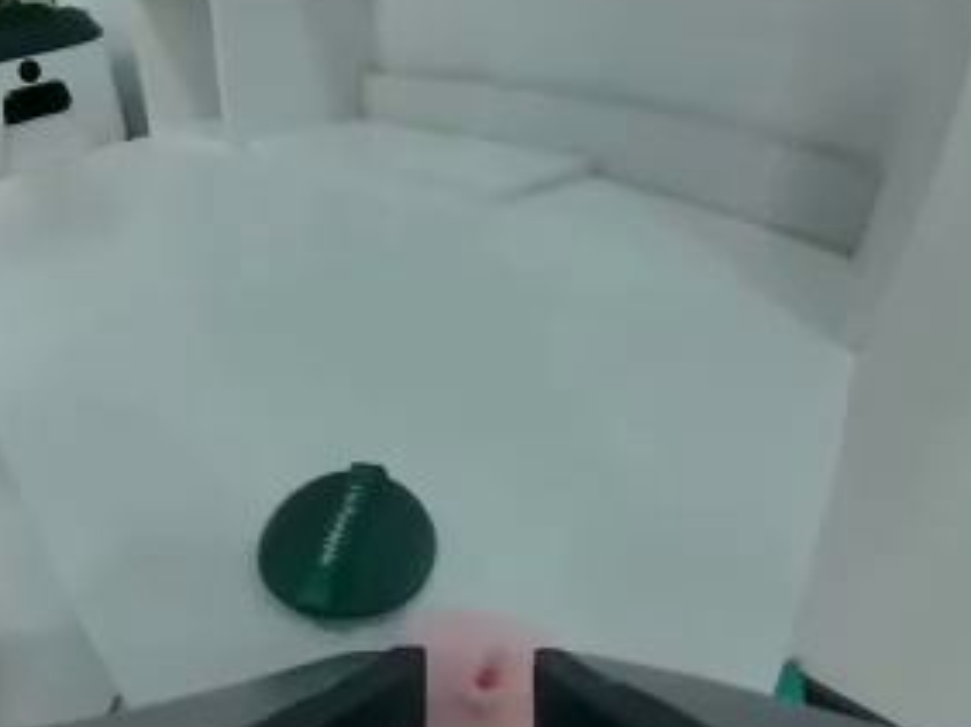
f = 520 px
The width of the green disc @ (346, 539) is 52 millimeters.
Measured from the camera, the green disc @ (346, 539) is 150 millimeters away.
